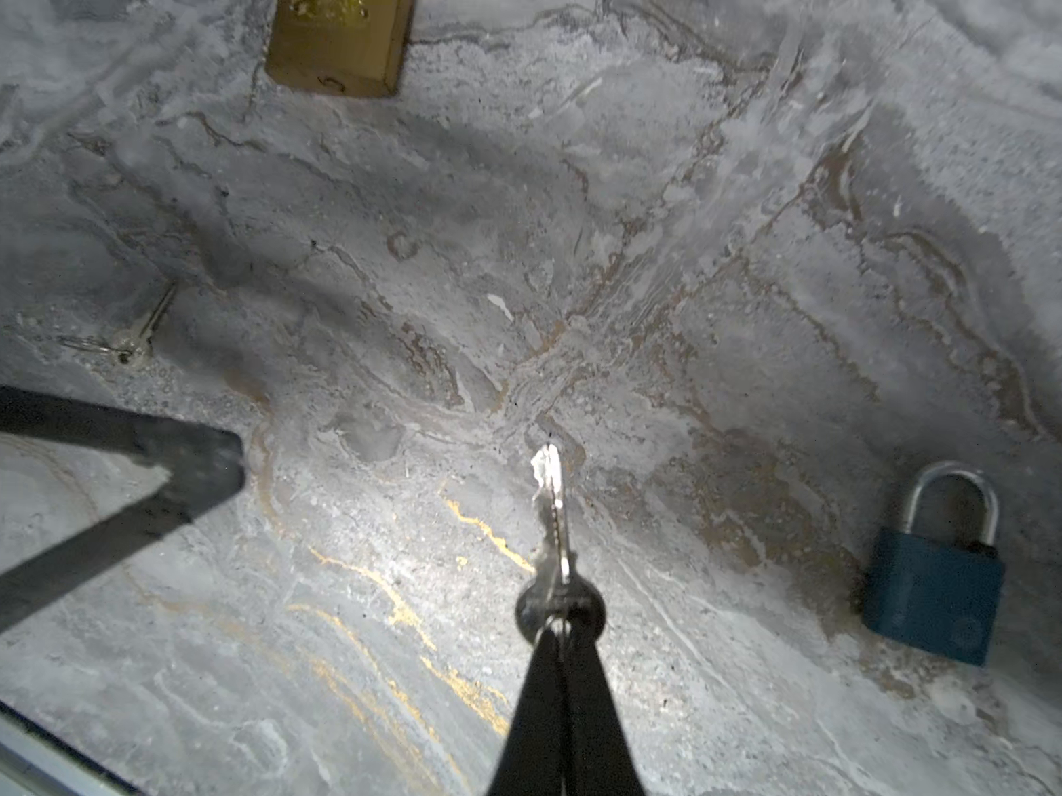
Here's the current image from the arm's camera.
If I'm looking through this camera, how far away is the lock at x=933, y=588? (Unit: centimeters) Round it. That's 16 cm.
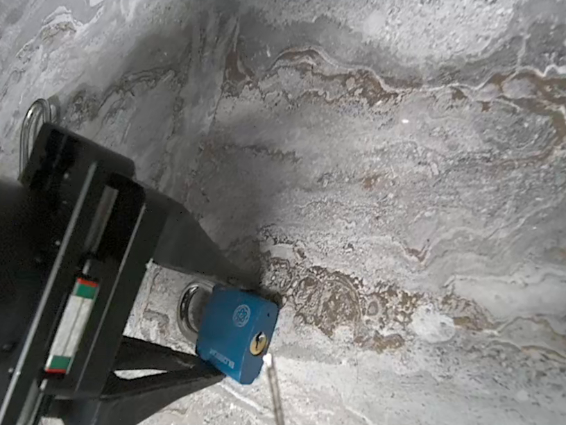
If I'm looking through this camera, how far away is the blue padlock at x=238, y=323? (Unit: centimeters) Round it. That's 21 cm.
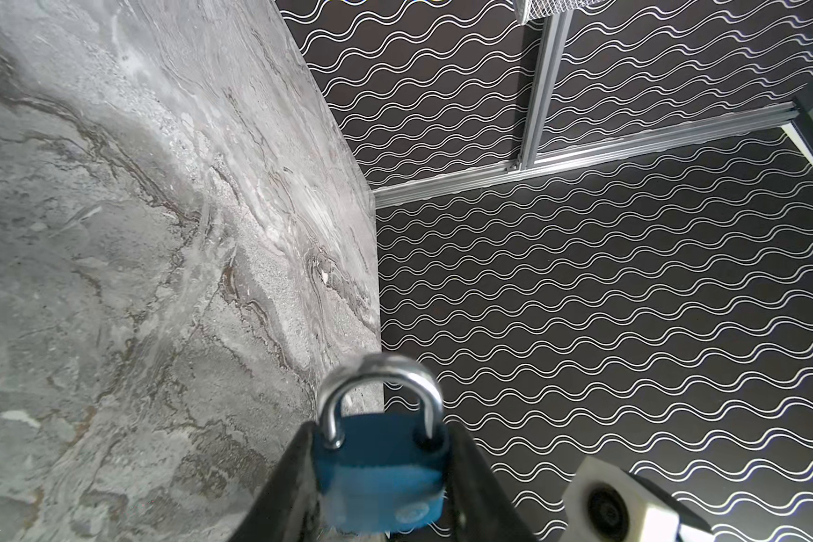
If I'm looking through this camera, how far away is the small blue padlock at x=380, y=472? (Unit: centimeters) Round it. That's 8 cm.
